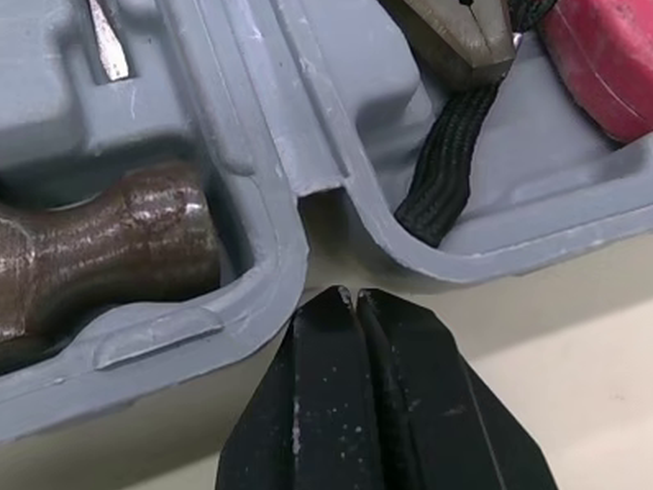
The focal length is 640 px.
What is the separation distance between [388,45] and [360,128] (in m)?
0.015

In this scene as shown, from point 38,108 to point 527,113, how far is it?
0.081 m

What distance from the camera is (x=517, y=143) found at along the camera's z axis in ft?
0.369

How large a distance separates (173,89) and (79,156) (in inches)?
0.68

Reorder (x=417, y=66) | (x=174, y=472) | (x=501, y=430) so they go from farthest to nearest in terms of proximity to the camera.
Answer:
(x=417, y=66), (x=174, y=472), (x=501, y=430)

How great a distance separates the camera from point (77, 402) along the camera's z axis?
77 millimetres

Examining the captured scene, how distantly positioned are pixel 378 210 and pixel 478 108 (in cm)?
3.1

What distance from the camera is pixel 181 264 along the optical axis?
0.086m

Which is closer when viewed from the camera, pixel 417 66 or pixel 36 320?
pixel 36 320

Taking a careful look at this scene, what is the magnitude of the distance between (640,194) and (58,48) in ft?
0.306

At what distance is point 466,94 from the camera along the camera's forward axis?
11.0cm

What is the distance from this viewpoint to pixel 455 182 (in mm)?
101

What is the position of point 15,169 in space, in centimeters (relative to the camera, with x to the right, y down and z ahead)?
(-4.5, -1.1, 9.1)

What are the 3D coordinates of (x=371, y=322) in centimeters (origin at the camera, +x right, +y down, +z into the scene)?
(0.6, 1.1, 9.0)

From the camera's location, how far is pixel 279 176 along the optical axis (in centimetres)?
9.0

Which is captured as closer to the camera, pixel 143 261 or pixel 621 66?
pixel 143 261

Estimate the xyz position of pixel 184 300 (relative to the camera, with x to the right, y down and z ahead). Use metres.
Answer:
(-0.020, 0.008, 0.088)

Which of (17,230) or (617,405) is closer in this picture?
(17,230)

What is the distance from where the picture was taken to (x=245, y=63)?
0.095 m

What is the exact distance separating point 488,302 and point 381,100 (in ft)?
0.123

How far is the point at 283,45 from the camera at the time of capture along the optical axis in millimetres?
100

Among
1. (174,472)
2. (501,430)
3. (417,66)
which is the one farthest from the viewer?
(417,66)

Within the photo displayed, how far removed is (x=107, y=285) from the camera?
85 mm
